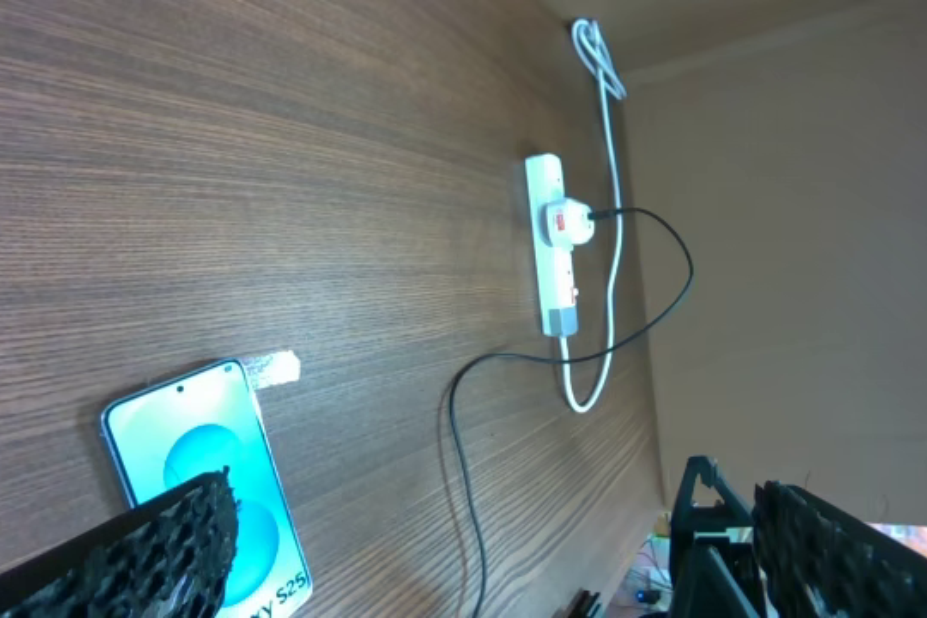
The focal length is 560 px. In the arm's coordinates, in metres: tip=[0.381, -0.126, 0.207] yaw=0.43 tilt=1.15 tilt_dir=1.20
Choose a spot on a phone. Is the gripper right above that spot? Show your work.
Phone: at (184, 430)
Where the gripper would land: (4, 465)
Gap right in the picture ≈ 0.063 m
Gap up in the picture ≈ 0.015 m
Picture right, in the arm's axes = (cos(yaw), sin(yaw)) = (cos(0.43), sin(0.43)) = (0.909, 0.417)
Picture up, in the arm's axes = (-sin(yaw), cos(yaw)) = (-0.417, 0.909)
Move = gap right × picture right + gap up × picture up = 0.063 × (0.909, 0.417) + 0.015 × (-0.417, 0.909) = (0.051, 0.040) m
New position = tip + move = (0.381, -0.126) + (0.051, 0.040) = (0.432, -0.086) m
Distance to move = √(0.051² + 0.040²) = 0.065 m
Lined up (within 0.02 m)? 0.065 ≥ 0.02, so no
